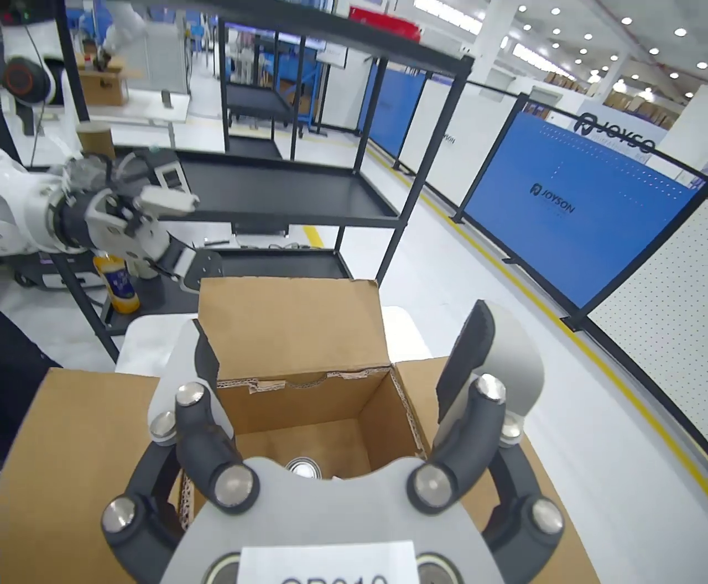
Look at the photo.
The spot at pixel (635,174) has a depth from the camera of 149 cm.
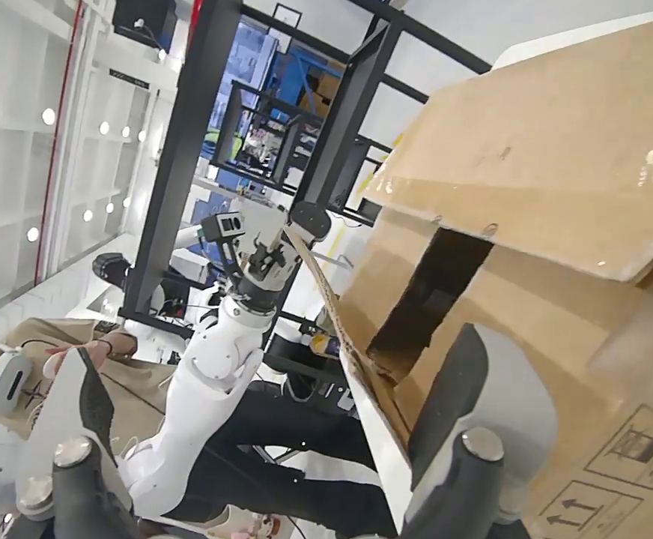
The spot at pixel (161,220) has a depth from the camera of 81 cm.
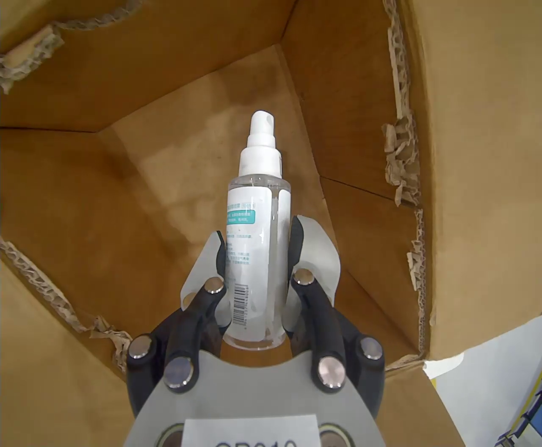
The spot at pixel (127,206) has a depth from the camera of 22 cm.
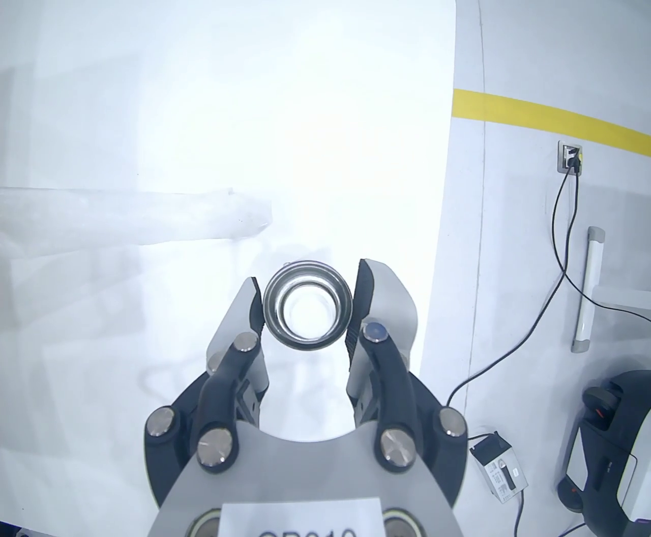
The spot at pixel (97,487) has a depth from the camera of 21 cm.
